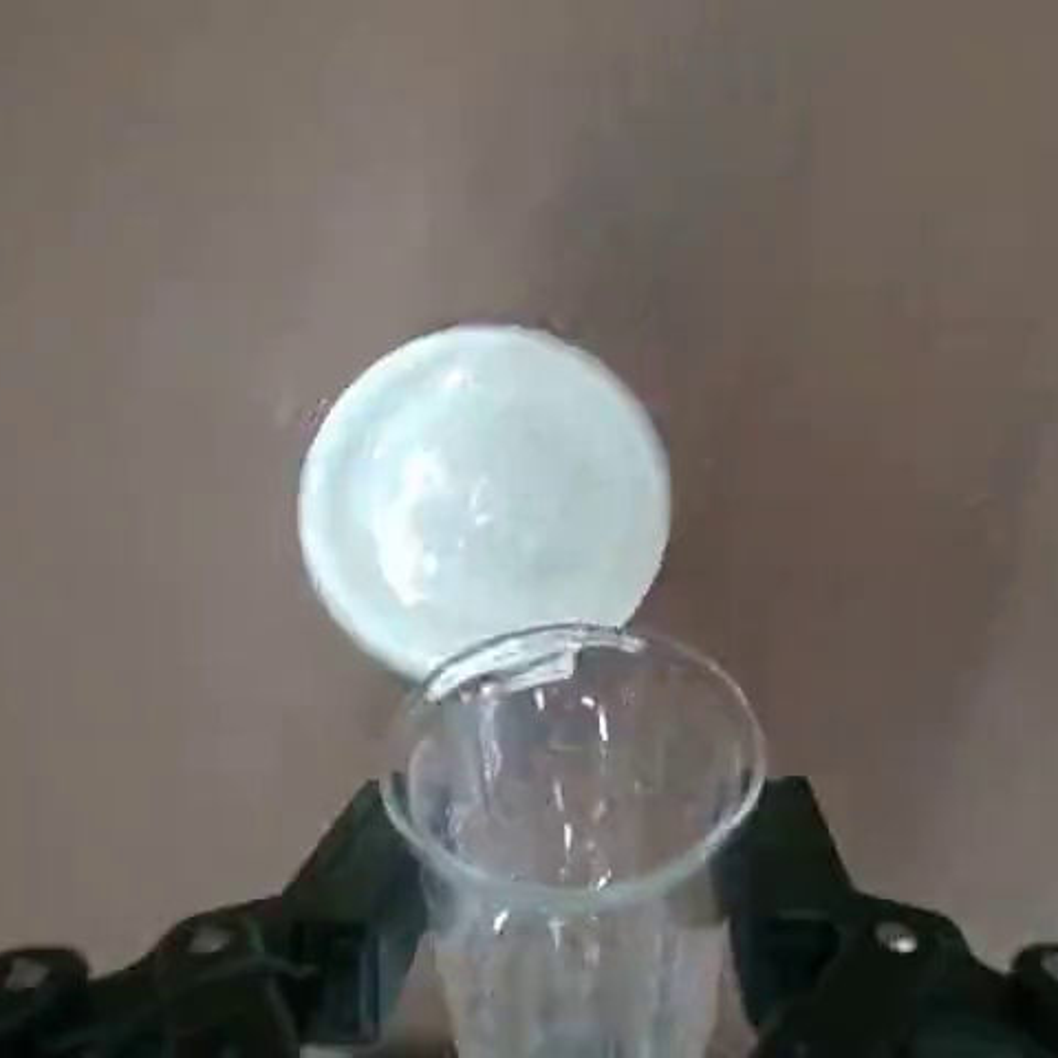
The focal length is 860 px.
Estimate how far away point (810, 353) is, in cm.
33.3
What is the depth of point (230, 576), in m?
0.313
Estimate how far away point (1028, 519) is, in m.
0.361
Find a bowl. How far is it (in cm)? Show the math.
Position in the image: (488, 494)
Edges: (300, 540), (660, 442)
Size in pixels = sqrt((660 - 300)**2 + (540 - 442)**2) = 373 px
Physical size ~ 12.0 cm
Distance from the camera = focal length * physical size / size in pixels = 860 * 12.0 / 373 = 27.7 cm
